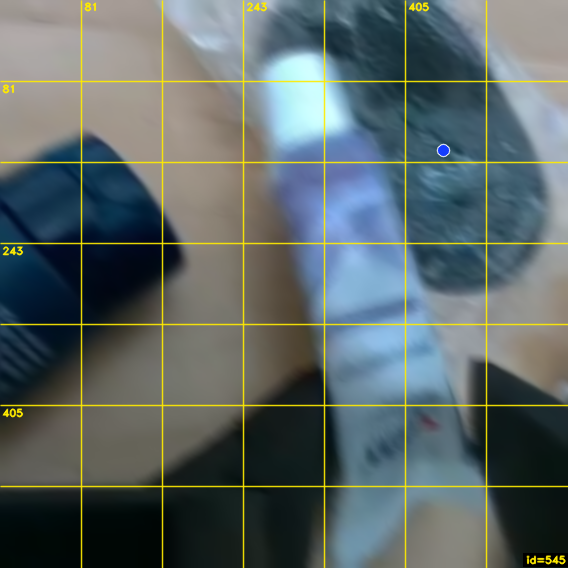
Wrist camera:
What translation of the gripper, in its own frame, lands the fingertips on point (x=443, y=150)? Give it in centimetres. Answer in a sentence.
It needs 1.1 cm to the right, 4.6 cm up and 1.6 cm forward.
